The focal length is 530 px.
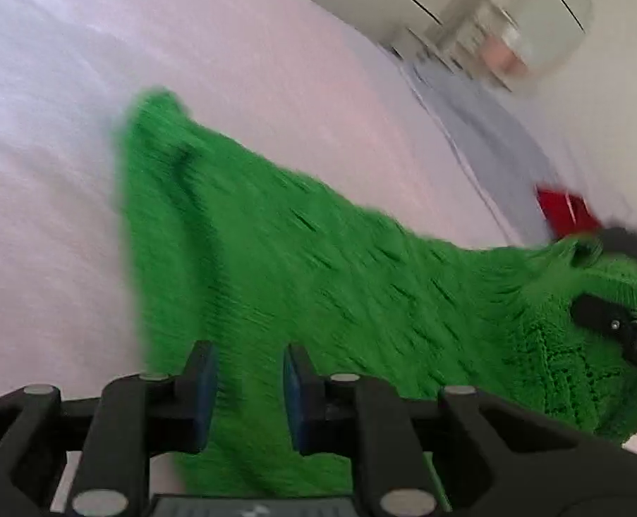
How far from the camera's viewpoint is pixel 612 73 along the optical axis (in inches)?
64.94

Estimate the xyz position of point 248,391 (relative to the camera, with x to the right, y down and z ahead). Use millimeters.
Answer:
(-25, 49, 191)

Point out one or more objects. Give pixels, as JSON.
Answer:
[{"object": "green knitted garment", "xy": [300, 284]}]

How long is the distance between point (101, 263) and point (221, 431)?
9.3 centimetres

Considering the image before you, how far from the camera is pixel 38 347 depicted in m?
0.165

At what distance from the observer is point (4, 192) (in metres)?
0.200

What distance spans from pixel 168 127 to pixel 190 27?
349 millimetres

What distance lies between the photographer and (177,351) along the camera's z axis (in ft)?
0.634

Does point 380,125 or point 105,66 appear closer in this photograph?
point 105,66

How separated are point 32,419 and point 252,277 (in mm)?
161

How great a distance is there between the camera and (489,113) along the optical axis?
1297 mm

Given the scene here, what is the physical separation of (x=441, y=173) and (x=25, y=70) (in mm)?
689

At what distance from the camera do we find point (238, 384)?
190 millimetres

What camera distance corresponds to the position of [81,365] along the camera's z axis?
17.4 centimetres

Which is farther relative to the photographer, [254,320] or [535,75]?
[535,75]

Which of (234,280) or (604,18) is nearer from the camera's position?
(234,280)

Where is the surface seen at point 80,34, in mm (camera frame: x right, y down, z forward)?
(-190, -183, 374)

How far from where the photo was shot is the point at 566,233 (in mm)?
1002
